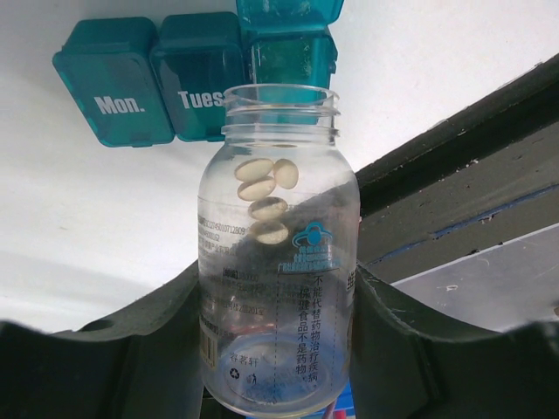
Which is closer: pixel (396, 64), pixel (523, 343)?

pixel (523, 343)

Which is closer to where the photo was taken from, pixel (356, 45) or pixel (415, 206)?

pixel (356, 45)

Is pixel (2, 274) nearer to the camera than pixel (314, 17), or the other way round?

pixel (314, 17)

